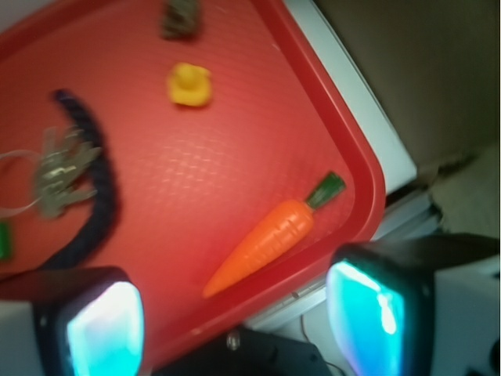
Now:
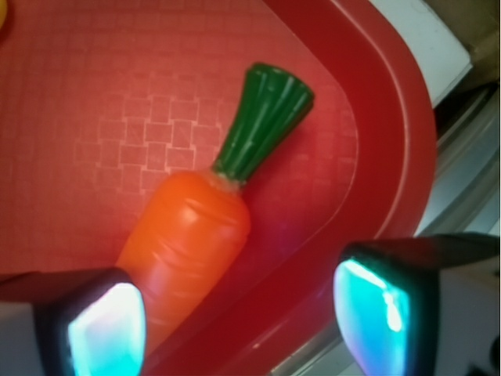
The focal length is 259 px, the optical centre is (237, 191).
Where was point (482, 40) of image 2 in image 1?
[427, 164]
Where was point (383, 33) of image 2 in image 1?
[373, 159]
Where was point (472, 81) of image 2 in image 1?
[415, 182]
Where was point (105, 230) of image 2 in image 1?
[239, 212]
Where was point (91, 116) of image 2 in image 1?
[245, 161]
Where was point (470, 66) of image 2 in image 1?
[416, 176]
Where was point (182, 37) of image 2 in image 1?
[289, 137]
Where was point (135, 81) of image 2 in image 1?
[266, 151]
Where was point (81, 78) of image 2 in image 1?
[243, 143]
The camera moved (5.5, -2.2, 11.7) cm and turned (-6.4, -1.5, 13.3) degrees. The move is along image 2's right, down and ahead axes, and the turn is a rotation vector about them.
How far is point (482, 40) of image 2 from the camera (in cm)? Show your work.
In image 1: (427, 164)
Lens distortion: too large to triangulate
Depth ≈ 9.3 cm
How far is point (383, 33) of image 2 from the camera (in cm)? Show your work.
In image 1: (373, 159)
Lens distortion: too large to triangulate
Depth ≈ 7.6 cm
